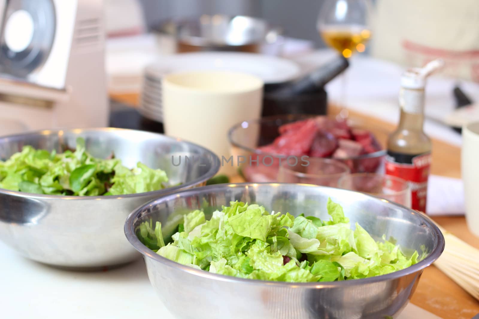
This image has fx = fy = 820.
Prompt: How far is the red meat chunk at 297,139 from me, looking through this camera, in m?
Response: 1.021 m.

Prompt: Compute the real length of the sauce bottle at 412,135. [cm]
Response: 15.9 cm.

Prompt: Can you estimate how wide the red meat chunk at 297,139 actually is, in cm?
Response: 3.5 cm.

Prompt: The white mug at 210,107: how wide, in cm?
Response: 13.4 cm.

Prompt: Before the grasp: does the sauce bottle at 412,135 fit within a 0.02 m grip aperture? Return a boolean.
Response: False

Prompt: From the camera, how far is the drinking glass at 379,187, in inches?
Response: 35.7 in.

